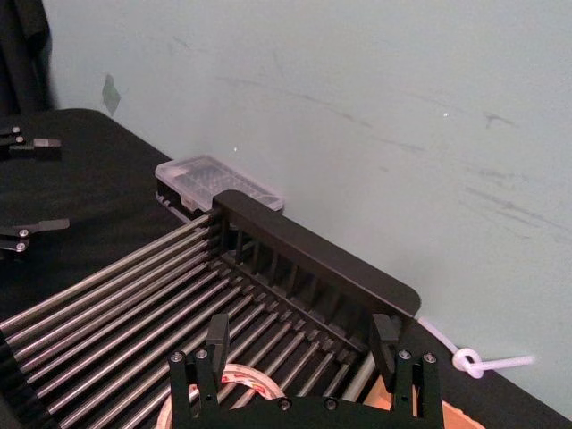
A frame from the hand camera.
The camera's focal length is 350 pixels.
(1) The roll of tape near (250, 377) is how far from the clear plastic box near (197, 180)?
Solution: They're about 10.4 inches apart.
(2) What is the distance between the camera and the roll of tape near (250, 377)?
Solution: It's roughly 10.6 inches from the lens.
